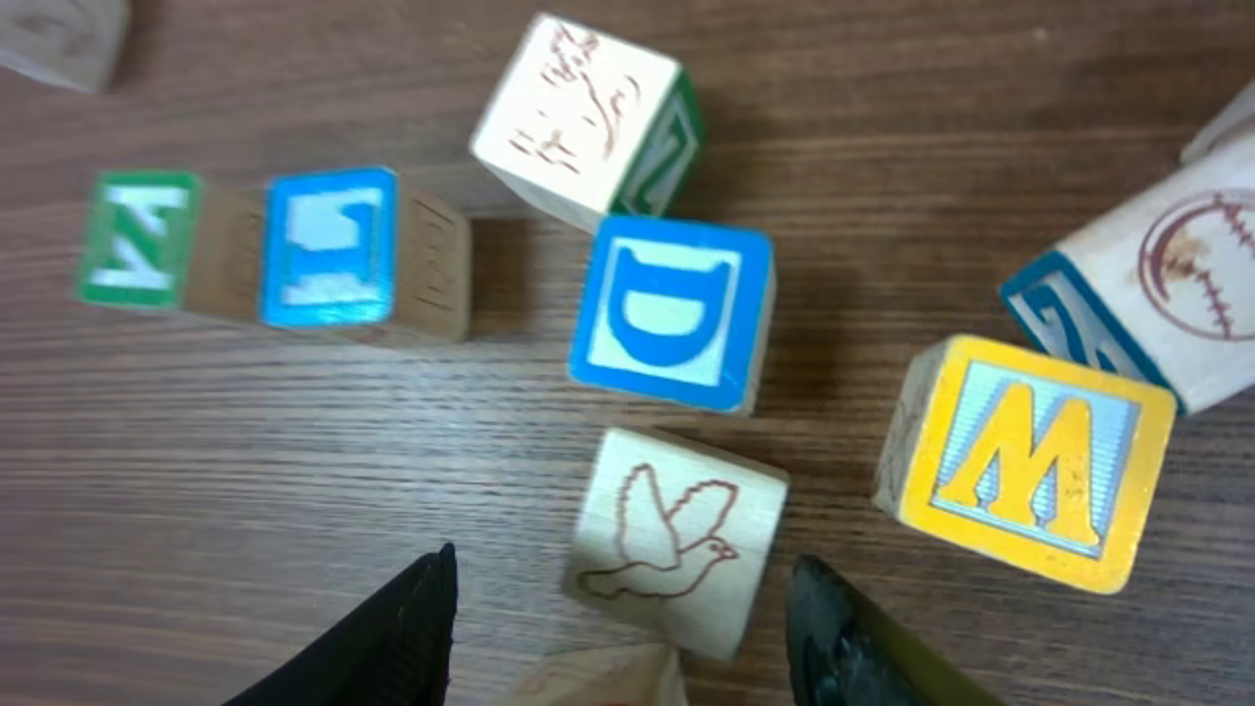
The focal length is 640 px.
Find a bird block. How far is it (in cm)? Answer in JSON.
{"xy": [675, 530], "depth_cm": 10.2}
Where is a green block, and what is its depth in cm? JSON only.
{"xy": [136, 238], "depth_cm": 13.9}
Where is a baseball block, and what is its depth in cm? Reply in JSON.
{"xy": [1177, 275], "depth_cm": 8.9}
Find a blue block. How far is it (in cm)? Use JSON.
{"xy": [336, 248], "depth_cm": 12.5}
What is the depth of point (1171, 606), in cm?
11.0
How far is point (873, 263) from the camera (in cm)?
12.9
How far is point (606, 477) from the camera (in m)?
0.107
